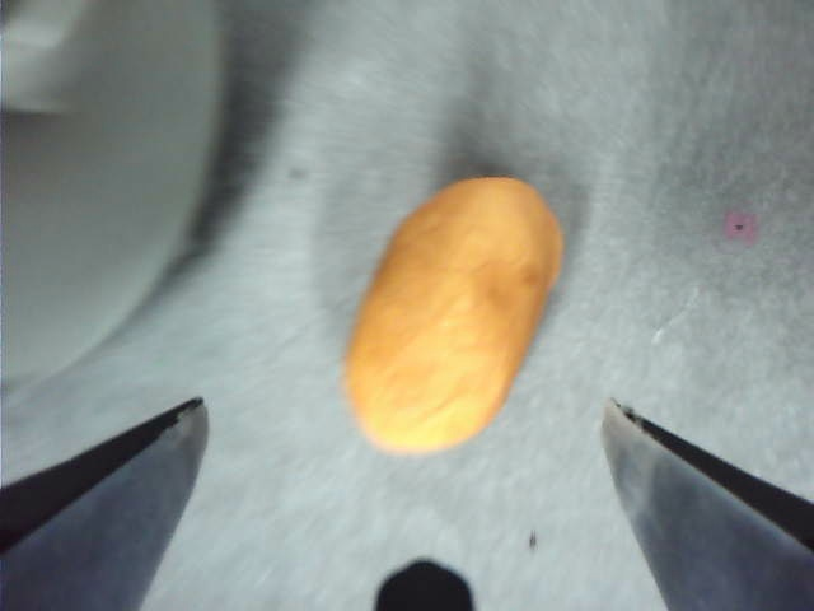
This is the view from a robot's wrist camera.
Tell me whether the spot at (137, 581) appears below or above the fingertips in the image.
below
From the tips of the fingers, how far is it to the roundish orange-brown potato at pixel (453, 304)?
4cm
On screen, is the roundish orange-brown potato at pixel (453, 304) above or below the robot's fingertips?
above
